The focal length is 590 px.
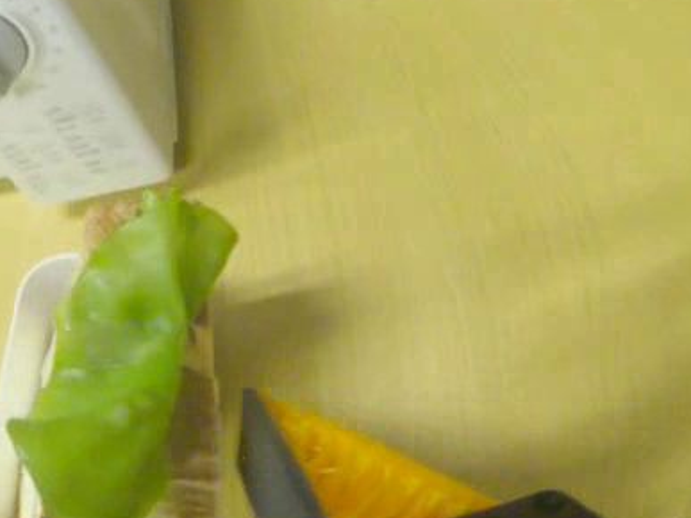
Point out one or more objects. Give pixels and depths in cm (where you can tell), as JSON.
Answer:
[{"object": "small white tray", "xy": [2, 445]}, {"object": "yellow table", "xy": [493, 108], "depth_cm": 28.0}]

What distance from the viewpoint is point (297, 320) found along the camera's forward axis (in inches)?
9.38

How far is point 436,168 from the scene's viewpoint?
0.878ft

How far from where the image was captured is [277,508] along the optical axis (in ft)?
0.390

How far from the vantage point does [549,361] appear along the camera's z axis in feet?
0.709

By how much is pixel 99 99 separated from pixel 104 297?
13.4cm

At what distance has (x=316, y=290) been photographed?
24.4 centimetres

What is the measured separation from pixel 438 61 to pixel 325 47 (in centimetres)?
6.9

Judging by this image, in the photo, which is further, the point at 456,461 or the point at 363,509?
the point at 456,461

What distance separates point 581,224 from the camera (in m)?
0.243

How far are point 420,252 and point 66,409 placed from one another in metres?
0.168

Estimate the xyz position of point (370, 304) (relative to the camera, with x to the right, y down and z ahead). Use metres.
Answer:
(0.011, 0.021, 0.238)

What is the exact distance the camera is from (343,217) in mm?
261

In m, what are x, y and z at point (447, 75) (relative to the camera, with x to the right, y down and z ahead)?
(0.060, -0.105, 0.295)

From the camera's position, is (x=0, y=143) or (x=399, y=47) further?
(x=399, y=47)

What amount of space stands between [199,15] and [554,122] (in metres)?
0.249

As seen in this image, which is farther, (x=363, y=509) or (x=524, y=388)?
(x=524, y=388)

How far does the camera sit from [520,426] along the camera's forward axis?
20.6 cm
